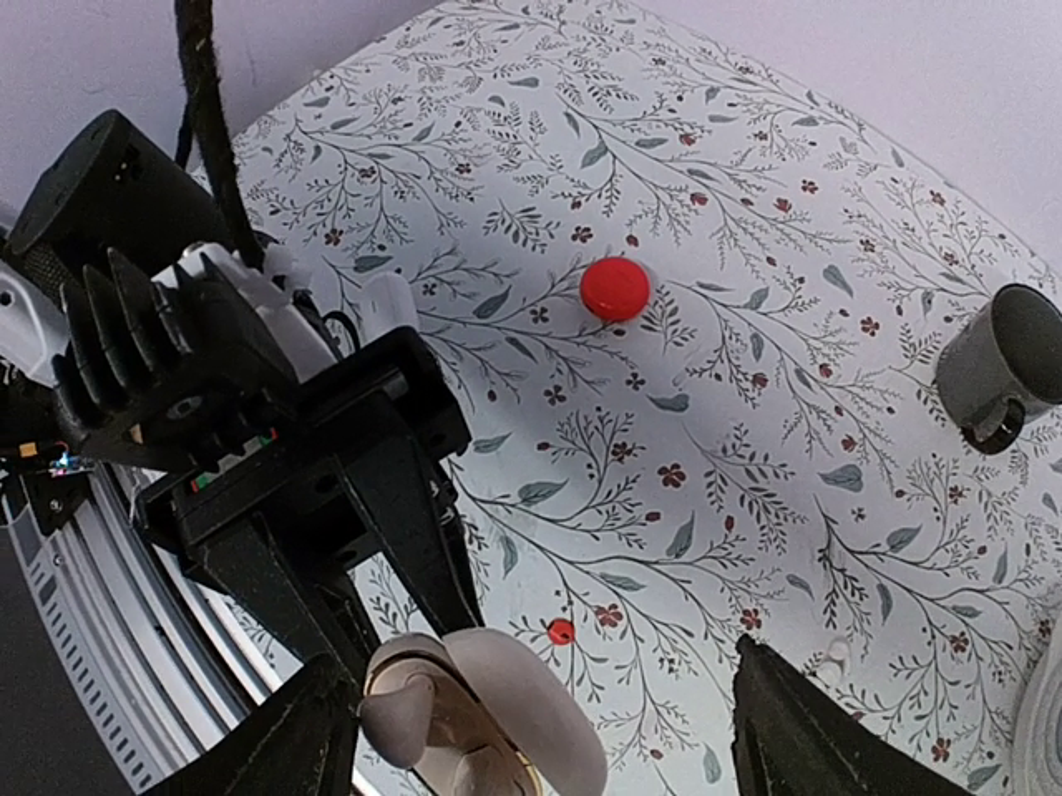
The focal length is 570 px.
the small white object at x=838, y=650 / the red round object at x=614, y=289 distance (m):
0.282
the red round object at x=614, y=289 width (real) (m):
0.049
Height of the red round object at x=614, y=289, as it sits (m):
0.020
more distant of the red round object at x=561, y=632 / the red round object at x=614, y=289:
red round object at x=614, y=289
